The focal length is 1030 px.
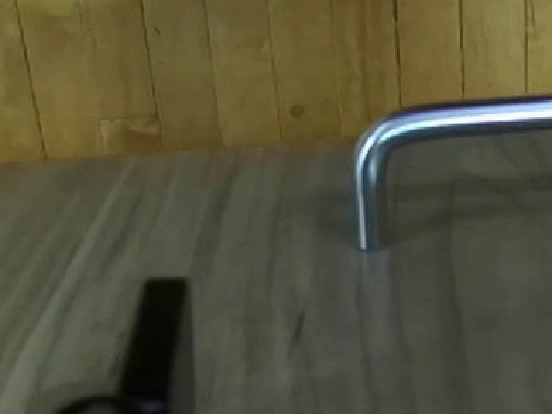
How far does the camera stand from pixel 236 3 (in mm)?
945

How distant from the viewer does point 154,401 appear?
119mm

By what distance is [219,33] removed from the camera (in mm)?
956

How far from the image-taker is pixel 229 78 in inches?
38.21

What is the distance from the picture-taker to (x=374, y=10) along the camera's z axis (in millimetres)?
943

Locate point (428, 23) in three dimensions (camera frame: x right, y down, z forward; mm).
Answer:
(140, -169, 946)

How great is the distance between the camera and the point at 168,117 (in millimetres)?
988

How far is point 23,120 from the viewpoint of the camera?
3.261 ft

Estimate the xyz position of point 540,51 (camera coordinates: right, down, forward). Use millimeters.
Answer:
(244, -144, 952)

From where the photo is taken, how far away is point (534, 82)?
0.959 meters

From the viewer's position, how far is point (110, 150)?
1002 millimetres
